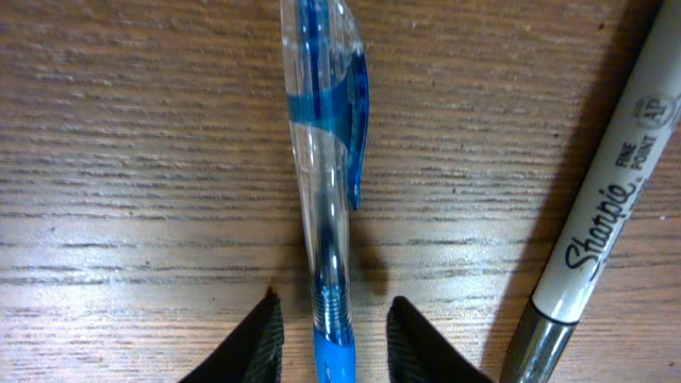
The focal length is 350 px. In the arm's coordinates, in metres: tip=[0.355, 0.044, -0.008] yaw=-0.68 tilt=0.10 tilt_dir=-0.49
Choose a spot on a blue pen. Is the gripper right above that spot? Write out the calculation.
Blue pen: pixel (325, 64)
Where the gripper would land: (338, 314)
Gap right in the image ≈ -0.004 m
Gap up in the image ≈ 0.065 m
Image right, in the arm's axes = (cos(yaw), sin(yaw)) = (cos(-0.68), sin(-0.68)) = (0.778, -0.629)
Image up, in the arm's axes = (-sin(yaw), cos(yaw)) = (0.629, 0.778)
Move = gap right × image right + gap up × image up = -0.004 × (0.778, -0.629) + 0.065 × (0.629, 0.778) = (0.038, 0.053) m
New position = tip + move = (0.355, 0.044) + (0.038, 0.053) = (0.393, 0.097) m
Length of the move = √(0.038² + 0.053²) = 0.065 m
Lined up (within 0.02 m)? 0.065 ≥ 0.02, so no
